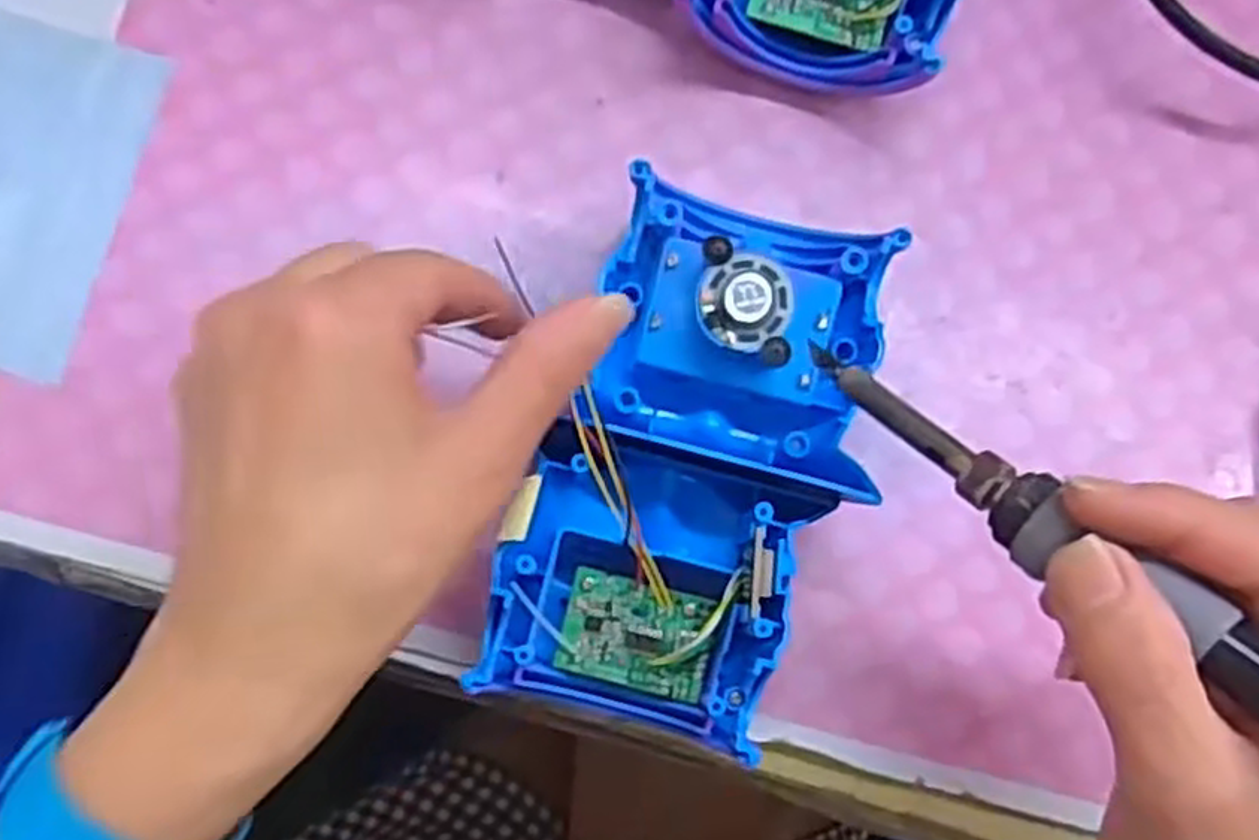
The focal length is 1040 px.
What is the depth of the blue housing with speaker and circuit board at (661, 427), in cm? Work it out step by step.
Edges: (760, 216), (627, 721)
Real size ~ 14.9 cm
Size in pixels = sqrt((760 - 627)**2 + (721 - 216)**2) = 522 px
Depth = focal length * real size / size in pixels = 1040 * 14.9 / 522 = 29.7 cm
